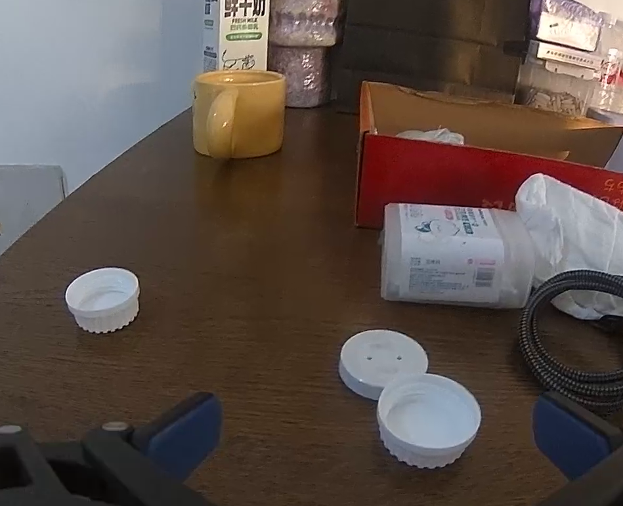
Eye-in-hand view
In this picture, how far from the camera is the table at pixel (224, 245), in cm? Tell me briefly.

Somewhere near 32.4 cm.

distance from camera to the flat white lid at pixel (383, 363), in cm? Tell me briefly.

The flat white lid at pixel (383, 363) sits about 21.4 cm away.

Could you estimate how far the spot at (321, 29) is from the camera, in cm? Tell me briefly.

63.9 cm or so.

What is the depth value of the upturned white cap at pixel (429, 419), in cm? Tell me briefly.

Depth: 17.6 cm.

distance camera the spot at (303, 212)
(in cm) Tell me briefly.

Somewhere near 37.4 cm.

What depth would a depth sensor at the camera report for the spot at (255, 34), in cm? Tell me briefly.

The camera is 61.1 cm from the spot at (255, 34).

Guess how far the spot at (359, 294) is from the lens. (in cm) Tell me briefly.

The depth is 28.1 cm.

